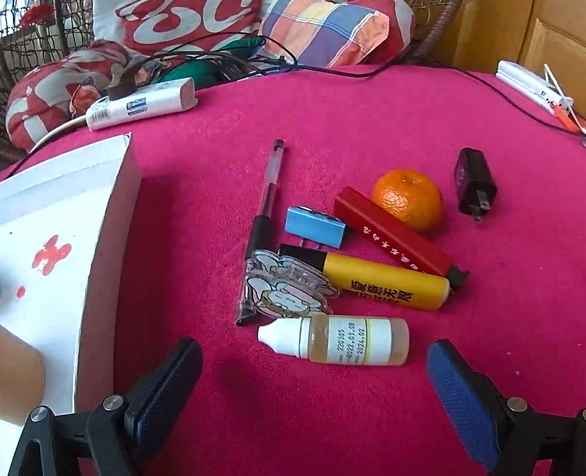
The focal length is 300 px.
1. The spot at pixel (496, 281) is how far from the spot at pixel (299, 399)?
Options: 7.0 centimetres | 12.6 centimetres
12.6 centimetres
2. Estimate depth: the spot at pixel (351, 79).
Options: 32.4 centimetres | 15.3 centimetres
32.4 centimetres
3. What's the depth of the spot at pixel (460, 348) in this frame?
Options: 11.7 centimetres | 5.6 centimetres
11.7 centimetres
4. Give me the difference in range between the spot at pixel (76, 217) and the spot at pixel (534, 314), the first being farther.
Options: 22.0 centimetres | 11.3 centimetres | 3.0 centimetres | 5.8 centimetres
5.8 centimetres
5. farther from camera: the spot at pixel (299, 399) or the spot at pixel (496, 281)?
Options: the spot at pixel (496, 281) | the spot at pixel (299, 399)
the spot at pixel (496, 281)
